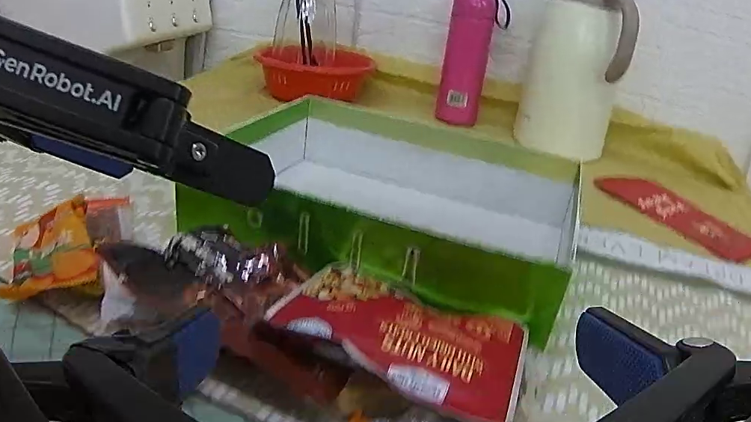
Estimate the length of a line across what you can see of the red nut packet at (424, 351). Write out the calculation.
True size ~ 13.0 cm
Edges: (279, 303), (520, 383)
Size in the image = sqrt((520 - 279)**2 + (383 - 303)**2) = 254 px
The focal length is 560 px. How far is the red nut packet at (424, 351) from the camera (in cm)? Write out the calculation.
Distance = focal length * true size / size in the image = 560 * 13.0 / 254 = 28.7 cm
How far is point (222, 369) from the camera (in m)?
0.28
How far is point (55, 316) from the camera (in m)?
0.29
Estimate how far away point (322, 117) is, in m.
0.56
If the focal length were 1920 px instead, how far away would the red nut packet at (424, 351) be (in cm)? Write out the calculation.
Distance = focal length * true size / size in the image = 1920 * 13.0 / 254 = 98.3 cm
